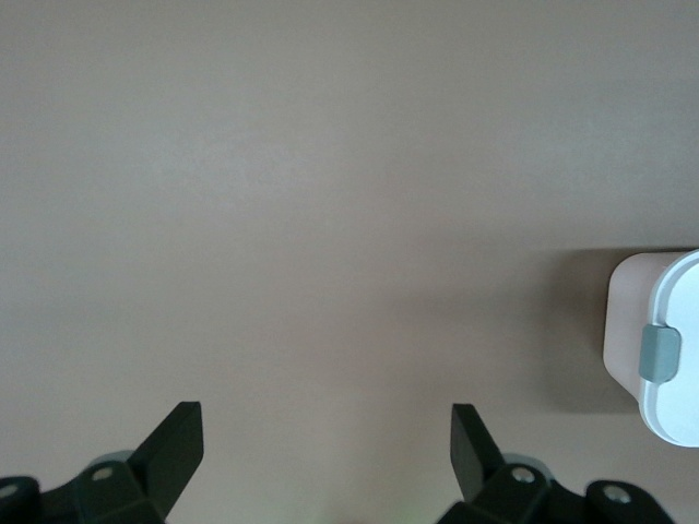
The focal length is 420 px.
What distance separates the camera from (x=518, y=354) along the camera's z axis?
25.30 inches

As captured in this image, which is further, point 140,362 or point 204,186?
point 140,362

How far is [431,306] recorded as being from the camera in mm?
634

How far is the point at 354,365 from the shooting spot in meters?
0.65

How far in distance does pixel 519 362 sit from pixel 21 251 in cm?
77.9

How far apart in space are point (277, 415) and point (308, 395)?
6.1 cm

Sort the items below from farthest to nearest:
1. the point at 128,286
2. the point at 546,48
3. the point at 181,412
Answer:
the point at 128,286 > the point at 546,48 > the point at 181,412

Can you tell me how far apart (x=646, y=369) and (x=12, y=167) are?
89.1 cm

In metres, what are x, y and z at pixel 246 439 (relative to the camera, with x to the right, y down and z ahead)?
(-0.172, 0.279, 0.681)

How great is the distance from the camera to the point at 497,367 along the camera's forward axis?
647 millimetres

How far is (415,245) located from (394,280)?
60 millimetres

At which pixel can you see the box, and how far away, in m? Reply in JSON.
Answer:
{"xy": [661, 349], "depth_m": 0.468}

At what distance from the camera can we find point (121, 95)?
59.6 centimetres

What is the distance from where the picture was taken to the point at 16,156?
616 mm

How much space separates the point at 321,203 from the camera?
0.61 metres

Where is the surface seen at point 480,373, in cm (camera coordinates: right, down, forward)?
(19.5, 16.5, 65.0)

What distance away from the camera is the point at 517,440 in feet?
2.19

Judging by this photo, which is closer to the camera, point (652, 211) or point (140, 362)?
point (652, 211)
